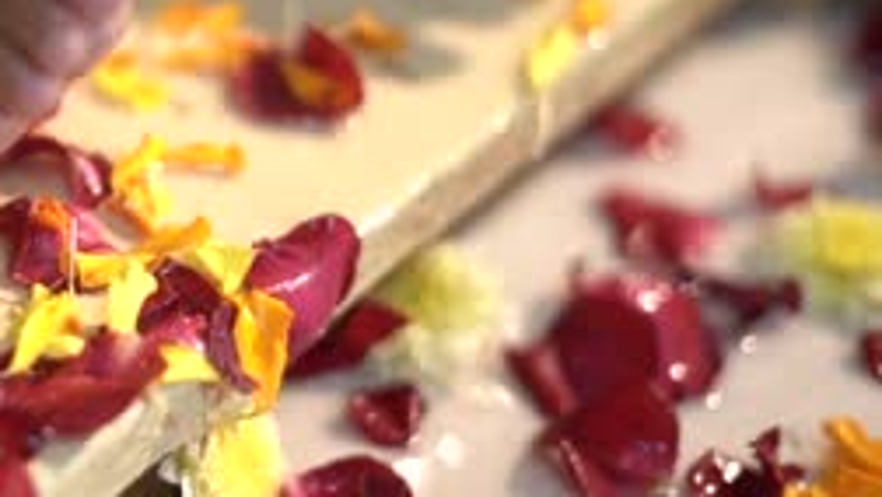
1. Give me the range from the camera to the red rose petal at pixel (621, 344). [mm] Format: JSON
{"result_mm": 786}
